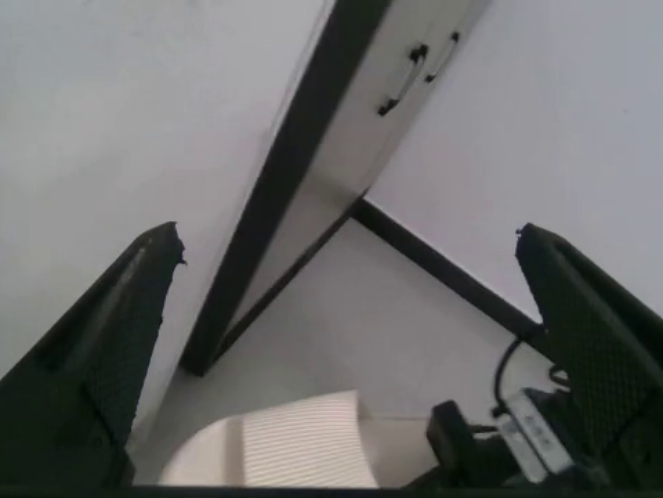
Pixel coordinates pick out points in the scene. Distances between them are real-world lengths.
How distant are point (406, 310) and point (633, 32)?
30.35 inches

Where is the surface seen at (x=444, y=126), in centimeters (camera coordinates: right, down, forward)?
(27.2, -29.9, 111.7)

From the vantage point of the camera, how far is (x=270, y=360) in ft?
2.955

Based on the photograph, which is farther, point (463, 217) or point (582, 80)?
point (463, 217)

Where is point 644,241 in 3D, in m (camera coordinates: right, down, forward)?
(0.745, -0.018, 1.094)

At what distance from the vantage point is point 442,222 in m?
1.245

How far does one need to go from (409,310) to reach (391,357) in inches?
7.63

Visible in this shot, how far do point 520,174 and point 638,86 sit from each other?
11.39 inches

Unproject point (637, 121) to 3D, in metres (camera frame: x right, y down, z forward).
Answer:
(0.652, -0.273, 0.982)

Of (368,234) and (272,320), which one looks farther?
(368,234)

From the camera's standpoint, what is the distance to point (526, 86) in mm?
1025

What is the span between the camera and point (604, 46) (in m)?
0.939

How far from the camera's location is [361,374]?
986 millimetres

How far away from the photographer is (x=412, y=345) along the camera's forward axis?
1113 millimetres

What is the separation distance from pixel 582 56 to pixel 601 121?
147 mm

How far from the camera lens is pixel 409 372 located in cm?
104.4

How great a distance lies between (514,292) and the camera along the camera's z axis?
1219 millimetres

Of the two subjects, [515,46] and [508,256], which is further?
[508,256]

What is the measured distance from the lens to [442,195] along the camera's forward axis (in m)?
1.214

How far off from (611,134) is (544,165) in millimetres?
145

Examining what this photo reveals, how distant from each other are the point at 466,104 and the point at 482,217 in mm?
299
